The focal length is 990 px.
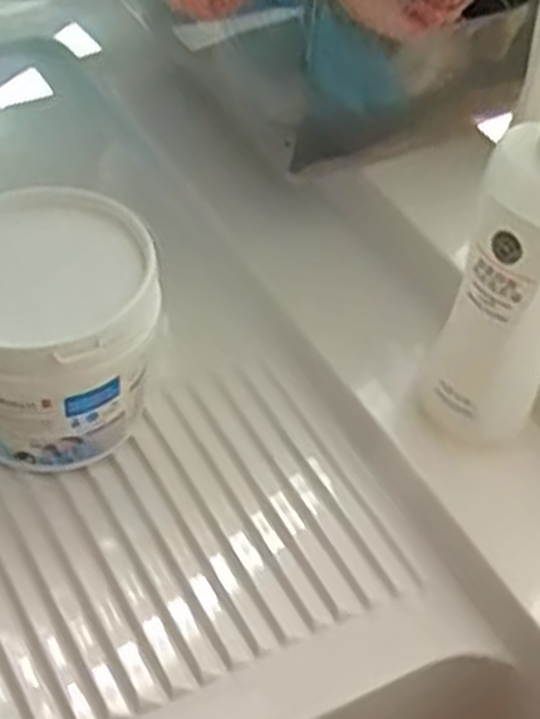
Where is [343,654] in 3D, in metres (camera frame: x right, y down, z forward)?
(0.038, 0.150, 0.493)

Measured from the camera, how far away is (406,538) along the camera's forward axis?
61.5 cm

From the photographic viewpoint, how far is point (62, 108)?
0.825m

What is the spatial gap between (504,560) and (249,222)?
303 mm

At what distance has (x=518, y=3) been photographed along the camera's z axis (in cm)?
64.4

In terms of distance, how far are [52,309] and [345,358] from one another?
295 millimetres

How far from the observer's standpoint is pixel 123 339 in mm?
484

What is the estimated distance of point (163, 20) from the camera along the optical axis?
2.770 ft

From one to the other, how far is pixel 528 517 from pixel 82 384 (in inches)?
14.67

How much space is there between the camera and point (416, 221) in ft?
2.342

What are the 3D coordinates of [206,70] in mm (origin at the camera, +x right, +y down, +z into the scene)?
(-54, -232, 862)

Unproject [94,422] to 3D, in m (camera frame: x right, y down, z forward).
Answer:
(-0.092, 0.033, 0.518)

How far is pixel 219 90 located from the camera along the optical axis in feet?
2.874

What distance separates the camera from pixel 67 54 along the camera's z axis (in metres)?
0.848

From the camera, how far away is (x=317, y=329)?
0.749 metres

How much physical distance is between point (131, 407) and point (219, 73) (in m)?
0.414

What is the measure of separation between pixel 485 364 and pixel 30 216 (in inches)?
9.78

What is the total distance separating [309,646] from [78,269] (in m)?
0.232
